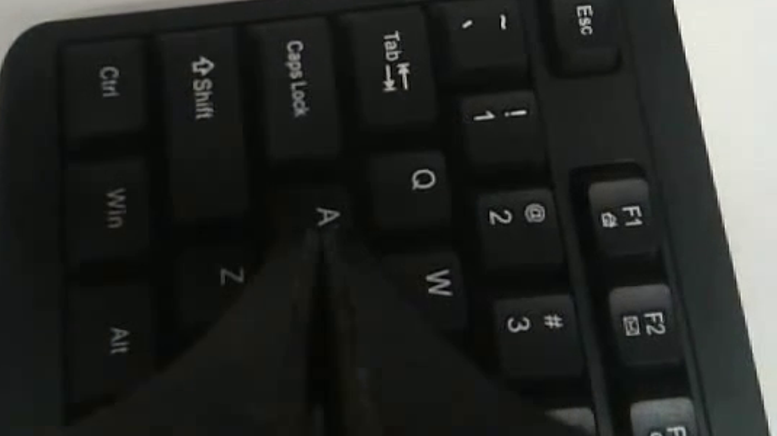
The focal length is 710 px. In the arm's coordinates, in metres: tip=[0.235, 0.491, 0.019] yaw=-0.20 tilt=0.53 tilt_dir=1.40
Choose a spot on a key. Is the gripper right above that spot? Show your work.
Key: pixel (327, 212)
Where the gripper would land: (318, 304)
Gap right in the picture ≈ 0.001 m
Gap up in the picture ≈ 0.019 m
Picture right, in the arm's axes = (cos(yaw), sin(yaw)) = (cos(-0.20), sin(-0.20)) = (0.980, -0.199)
Picture up, in the arm's axes = (-sin(yaw), cos(yaw)) = (0.199, 0.980)
Move = gap right · picture right + gap up · picture up = 0.001 · (0.980, -0.199) + 0.019 · (0.199, 0.980) = (0.005, 0.018) m
New position = tip + move = (0.235, 0.491) + (0.005, 0.018) = (0.240, 0.509) m
Length of the move = √(0.005² + 0.018²) = 0.019 m
Lined up (within 0.02 m)? 0.019 < 0.02, so yes
